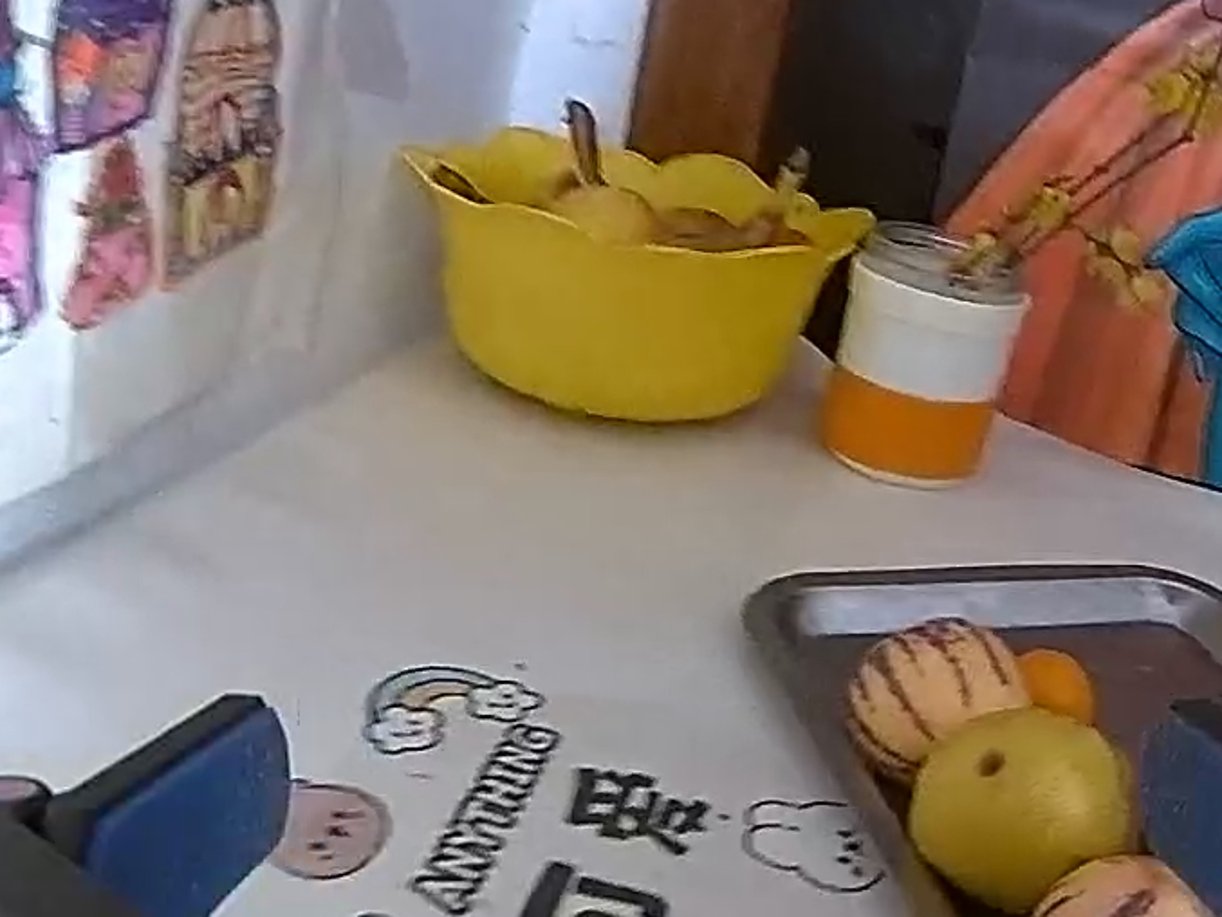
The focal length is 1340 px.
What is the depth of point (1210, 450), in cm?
94.6
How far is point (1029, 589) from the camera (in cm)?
48.8
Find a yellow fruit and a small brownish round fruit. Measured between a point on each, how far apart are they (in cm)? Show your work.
Yellow fruit: pixel (1020, 800), depth ≈ 30.2 cm
Small brownish round fruit: pixel (919, 685), depth ≈ 36.0 cm
Offset in the image plane ≈ 2.3 cm
Depth offset = 36.0 − 30.2 = 5.8 cm
Total distance = √(offset in the image plane² + depth offset²) = √(2.3² + 5.8²) = 6.2 cm
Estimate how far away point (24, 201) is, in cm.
33.5
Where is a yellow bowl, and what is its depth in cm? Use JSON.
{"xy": [569, 318], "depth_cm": 56.0}
